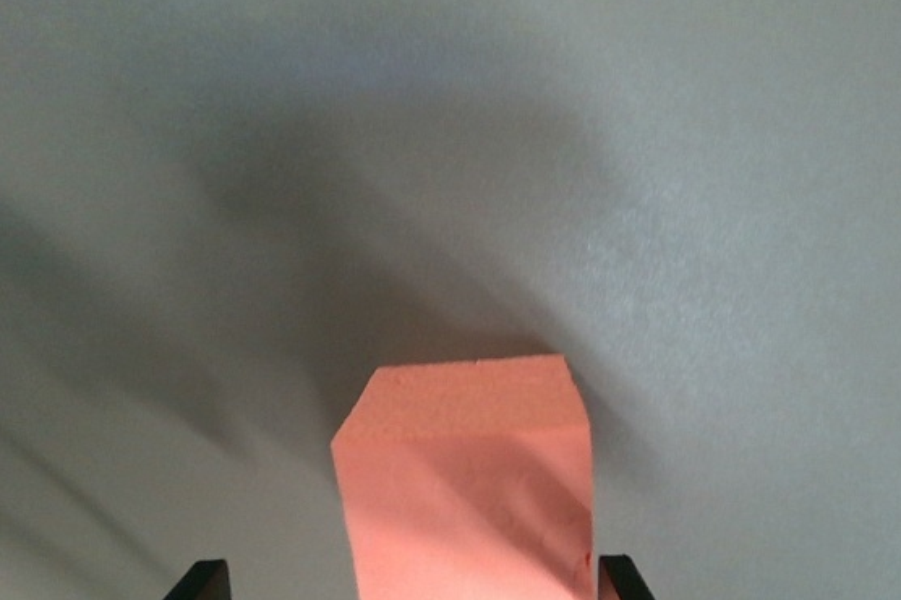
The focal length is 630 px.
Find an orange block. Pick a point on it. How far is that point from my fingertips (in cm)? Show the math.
Where the fingertips would meet: pixel (416, 584), depth: about 16.4 cm
Orange block: pixel (462, 458), depth: about 14.1 cm
Forward = object depth - fingertip depth = 14.1 - 16.4 = -2.3 cm
Right of the fingertips: about 1.2 cm
Down from the fingertips: about -3.7 cm
Total distance = sqrt(forward^2 + right^2 + down^2) = sqrt((-2.3)^2 + 1.2^2 + (-3.7)^2) = 4.5 cm
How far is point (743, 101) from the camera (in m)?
0.175
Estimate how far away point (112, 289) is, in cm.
20.3
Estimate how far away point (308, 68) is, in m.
0.181
